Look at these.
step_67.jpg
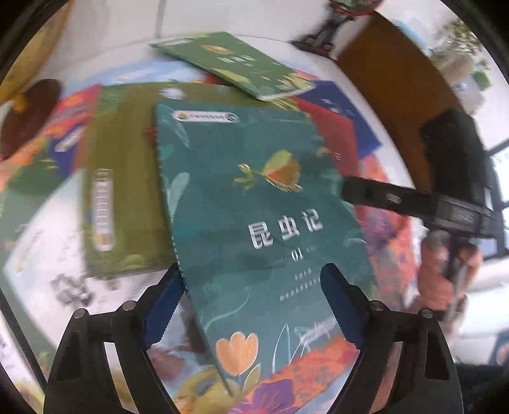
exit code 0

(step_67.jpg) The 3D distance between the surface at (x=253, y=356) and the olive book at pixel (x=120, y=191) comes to 14.1cm.
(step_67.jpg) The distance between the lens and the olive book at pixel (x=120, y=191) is 11.2cm.
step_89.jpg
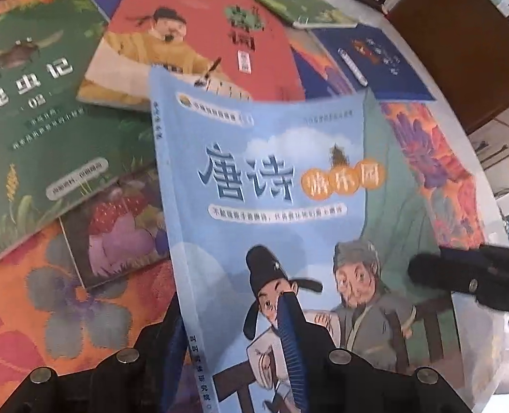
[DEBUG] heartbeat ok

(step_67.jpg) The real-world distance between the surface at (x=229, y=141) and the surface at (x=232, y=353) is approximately 15.4cm.
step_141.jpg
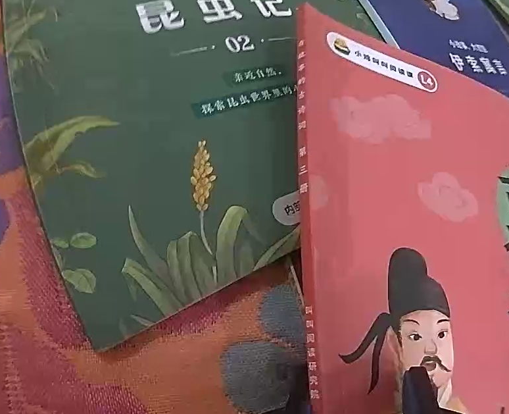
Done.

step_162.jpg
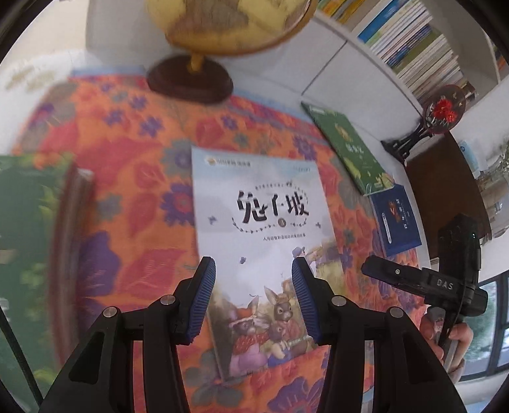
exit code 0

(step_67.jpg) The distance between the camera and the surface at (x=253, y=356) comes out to 10.3cm.
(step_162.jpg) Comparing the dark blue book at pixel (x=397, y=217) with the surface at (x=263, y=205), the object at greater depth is the dark blue book at pixel (x=397, y=217).
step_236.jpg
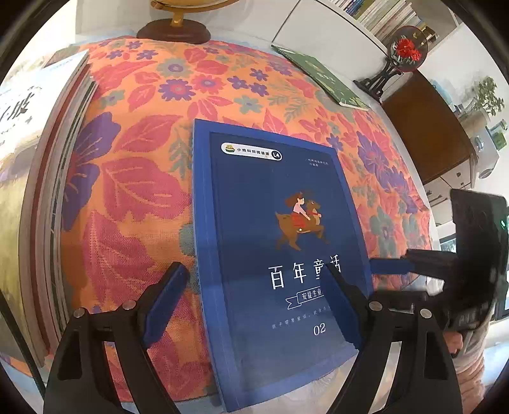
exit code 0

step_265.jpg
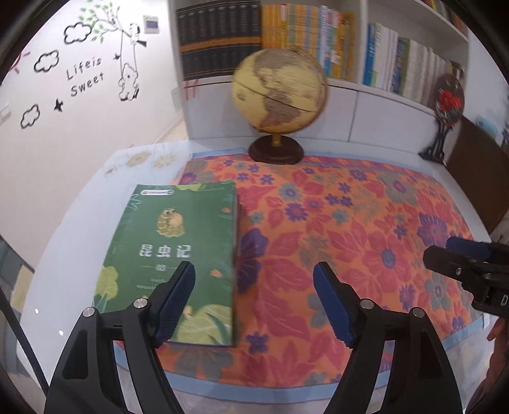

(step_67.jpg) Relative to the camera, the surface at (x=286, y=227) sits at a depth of 14.4cm.
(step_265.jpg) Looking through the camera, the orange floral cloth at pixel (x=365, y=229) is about 29.5cm away.
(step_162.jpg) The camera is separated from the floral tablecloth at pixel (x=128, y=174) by 15.9cm.
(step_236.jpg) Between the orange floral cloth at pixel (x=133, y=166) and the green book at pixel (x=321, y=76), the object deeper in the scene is the green book.
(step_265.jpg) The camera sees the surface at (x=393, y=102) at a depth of 40.9cm.
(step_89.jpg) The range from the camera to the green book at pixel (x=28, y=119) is 13.7cm.
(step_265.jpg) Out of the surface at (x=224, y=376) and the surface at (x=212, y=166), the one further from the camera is the surface at (x=212, y=166).
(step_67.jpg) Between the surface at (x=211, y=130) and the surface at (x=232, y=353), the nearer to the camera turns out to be the surface at (x=232, y=353).
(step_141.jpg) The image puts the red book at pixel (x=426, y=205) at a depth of 13.8cm.
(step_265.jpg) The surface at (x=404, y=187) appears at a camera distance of 36.7cm.
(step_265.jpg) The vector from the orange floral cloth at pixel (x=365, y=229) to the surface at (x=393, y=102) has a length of 44.9cm.
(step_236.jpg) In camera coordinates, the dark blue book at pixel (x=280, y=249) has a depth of 14.0cm.
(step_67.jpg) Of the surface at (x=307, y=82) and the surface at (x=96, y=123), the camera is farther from the surface at (x=307, y=82).
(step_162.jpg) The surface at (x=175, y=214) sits 16.8cm from the camera.
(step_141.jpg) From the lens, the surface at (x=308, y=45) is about 13.9cm away.
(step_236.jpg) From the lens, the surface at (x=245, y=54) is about 25.2cm away.
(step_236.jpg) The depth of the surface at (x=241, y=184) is 14.6cm.
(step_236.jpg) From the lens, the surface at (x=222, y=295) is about 11.2cm away.
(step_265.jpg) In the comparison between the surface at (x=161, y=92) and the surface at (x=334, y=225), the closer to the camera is the surface at (x=334, y=225).
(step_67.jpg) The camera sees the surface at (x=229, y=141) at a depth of 15.0cm.
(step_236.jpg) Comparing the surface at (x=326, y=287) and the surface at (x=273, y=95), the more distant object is the surface at (x=273, y=95).
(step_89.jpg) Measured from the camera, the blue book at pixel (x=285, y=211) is 16.7cm away.
